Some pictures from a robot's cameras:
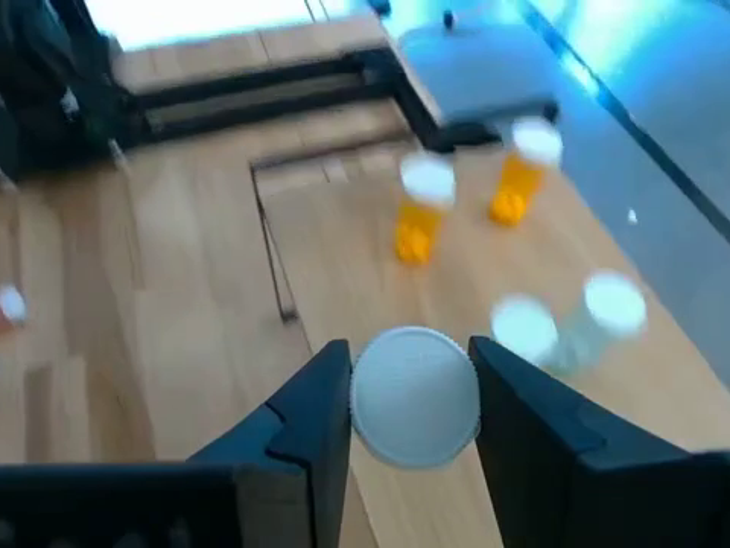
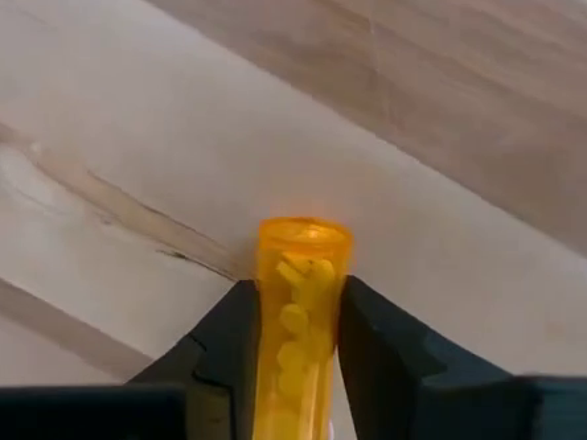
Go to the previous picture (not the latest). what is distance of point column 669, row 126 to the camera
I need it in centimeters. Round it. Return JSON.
{"result_cm": 186}
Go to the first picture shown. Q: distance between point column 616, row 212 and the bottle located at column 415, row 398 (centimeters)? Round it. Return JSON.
{"result_cm": 176}
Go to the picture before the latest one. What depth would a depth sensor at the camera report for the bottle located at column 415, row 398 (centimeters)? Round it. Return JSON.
{"result_cm": 9}
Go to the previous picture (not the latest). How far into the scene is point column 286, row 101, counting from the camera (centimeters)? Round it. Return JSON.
{"result_cm": 55}
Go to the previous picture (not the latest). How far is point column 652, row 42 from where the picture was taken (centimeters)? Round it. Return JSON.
{"result_cm": 215}
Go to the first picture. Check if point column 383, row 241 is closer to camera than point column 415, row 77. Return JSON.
{"result": true}
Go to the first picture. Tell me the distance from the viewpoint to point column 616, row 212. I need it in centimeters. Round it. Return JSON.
{"result_cm": 163}
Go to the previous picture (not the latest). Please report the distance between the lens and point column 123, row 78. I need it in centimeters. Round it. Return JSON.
{"result_cm": 56}
